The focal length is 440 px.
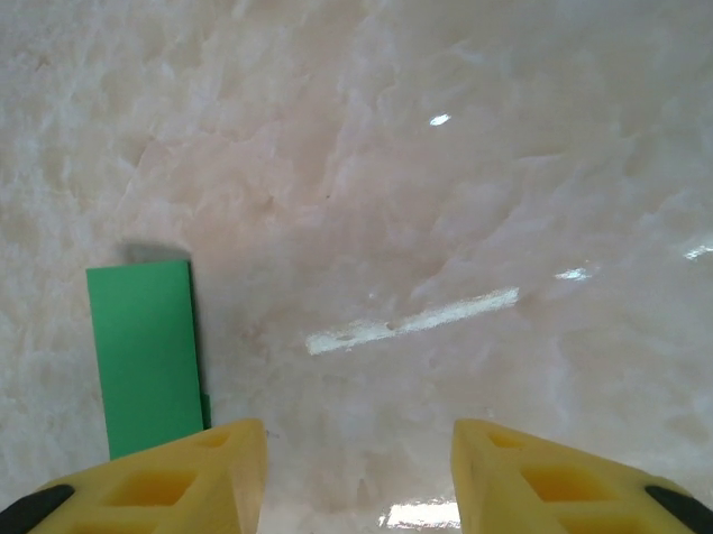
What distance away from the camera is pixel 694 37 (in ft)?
0.57

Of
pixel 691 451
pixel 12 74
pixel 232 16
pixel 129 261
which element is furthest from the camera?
pixel 12 74

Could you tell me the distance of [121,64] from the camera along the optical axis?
1.164 feet

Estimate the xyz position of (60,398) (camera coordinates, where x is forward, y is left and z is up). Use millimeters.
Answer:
(435, 296, -132)

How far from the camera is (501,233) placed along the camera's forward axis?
0.21 meters

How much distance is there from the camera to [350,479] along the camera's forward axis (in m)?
0.27

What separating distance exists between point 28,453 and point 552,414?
0.54 meters

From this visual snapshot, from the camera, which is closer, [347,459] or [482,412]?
[482,412]

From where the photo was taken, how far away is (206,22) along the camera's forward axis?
30.6cm

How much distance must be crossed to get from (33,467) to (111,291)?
32.3cm

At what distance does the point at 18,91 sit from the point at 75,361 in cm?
27.7

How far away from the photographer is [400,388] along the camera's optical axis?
24.6 centimetres

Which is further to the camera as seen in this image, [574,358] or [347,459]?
[347,459]

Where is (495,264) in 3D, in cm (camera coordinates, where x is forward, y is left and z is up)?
(21.6, -6.8, 0.1)

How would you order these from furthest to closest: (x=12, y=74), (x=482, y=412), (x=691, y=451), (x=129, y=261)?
(x=12, y=74), (x=129, y=261), (x=482, y=412), (x=691, y=451)

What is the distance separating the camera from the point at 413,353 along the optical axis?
240 millimetres

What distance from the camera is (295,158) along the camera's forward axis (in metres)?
0.27

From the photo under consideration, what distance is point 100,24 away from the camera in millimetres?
367

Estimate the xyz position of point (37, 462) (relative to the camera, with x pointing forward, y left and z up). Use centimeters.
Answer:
(46.6, 34.1, -21.0)

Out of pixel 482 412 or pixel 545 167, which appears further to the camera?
pixel 482 412

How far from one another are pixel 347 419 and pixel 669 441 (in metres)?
0.16

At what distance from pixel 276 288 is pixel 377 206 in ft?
0.29

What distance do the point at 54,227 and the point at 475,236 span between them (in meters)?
0.40
